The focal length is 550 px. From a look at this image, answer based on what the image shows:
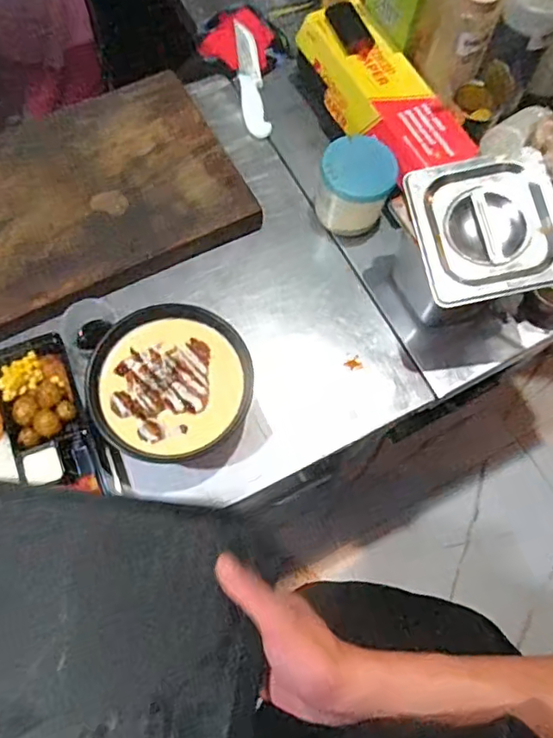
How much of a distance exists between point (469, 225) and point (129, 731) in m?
0.607

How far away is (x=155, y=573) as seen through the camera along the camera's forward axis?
415 mm

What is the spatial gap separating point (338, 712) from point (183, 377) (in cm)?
39.2

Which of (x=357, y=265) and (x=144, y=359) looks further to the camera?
(x=357, y=265)

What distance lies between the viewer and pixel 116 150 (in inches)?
31.65

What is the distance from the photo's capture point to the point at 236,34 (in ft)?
3.054

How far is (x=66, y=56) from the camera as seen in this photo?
1.169 meters

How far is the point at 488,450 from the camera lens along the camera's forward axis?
1.490 meters

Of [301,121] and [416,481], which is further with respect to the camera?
[416,481]

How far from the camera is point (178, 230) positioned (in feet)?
2.551

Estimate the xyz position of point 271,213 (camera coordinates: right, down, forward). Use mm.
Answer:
(-7, -233, 830)

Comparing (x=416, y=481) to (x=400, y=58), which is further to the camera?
(x=416, y=481)

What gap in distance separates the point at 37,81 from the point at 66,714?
1240 mm

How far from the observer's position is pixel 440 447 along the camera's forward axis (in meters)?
1.464

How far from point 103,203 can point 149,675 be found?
0.610m

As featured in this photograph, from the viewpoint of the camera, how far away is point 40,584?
37.6 cm

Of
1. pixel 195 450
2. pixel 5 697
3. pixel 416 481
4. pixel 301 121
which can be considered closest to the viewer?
pixel 5 697

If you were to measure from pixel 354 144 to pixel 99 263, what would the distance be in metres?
0.383

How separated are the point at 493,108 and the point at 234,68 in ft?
1.362

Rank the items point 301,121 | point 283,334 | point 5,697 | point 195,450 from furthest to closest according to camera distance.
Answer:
point 301,121 → point 283,334 → point 195,450 → point 5,697

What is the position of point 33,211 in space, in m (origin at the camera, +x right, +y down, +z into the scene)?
(-0.336, -0.217, 0.765)

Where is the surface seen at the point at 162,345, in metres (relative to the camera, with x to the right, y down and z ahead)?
(-0.140, -0.029, 0.680)

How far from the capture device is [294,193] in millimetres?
842
